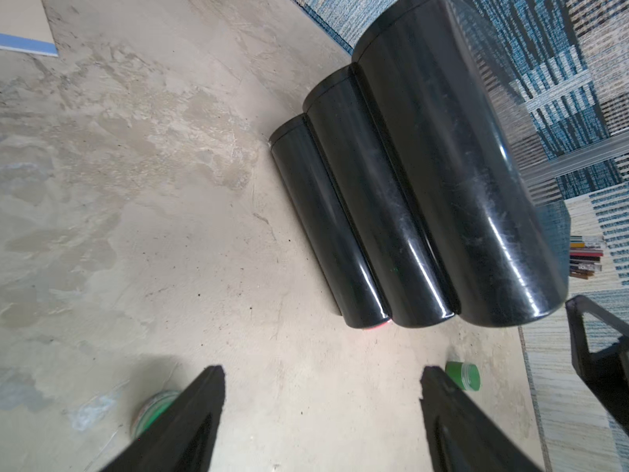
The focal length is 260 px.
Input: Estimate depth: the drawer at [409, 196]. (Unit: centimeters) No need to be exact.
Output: 19
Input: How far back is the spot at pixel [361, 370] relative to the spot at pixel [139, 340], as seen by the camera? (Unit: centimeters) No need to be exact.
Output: 10
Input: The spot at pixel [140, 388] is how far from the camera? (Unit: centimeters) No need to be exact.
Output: 17
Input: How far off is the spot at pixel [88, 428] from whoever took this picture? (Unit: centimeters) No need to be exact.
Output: 15
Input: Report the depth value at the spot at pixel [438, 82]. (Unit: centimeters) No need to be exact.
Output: 15
